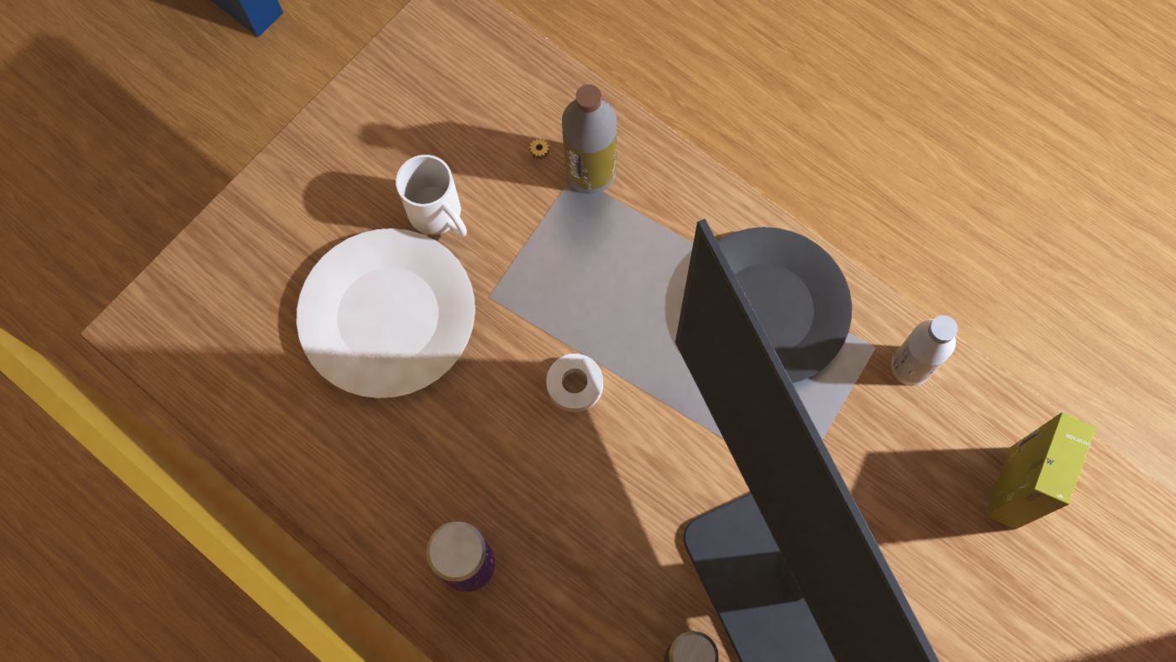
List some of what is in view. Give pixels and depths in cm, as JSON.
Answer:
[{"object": "box", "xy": [1041, 471], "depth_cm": 130.8}]

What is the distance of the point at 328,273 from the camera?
1.564m

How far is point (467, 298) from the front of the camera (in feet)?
5.078

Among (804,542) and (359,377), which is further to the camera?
(359,377)

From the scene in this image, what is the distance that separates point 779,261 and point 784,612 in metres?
0.441

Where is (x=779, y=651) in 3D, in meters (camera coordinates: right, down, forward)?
(0.222, 0.372, 1.417)

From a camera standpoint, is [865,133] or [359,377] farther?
[865,133]

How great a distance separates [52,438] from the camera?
2.200m

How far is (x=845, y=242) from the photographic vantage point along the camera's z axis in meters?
2.295

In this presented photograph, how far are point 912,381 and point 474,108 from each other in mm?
677

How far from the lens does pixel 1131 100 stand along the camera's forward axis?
237.7cm

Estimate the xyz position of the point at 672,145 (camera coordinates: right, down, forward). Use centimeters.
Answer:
(11.2, -24.7, 162.8)

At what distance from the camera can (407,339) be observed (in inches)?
60.87

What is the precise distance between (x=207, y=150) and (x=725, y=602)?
4.793ft

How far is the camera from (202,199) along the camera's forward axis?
234.0 centimetres

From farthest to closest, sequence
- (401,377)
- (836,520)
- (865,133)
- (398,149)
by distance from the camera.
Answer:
(865,133), (398,149), (401,377), (836,520)

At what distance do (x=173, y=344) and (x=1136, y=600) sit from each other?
1216 millimetres

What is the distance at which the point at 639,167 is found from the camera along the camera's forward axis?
1.619m
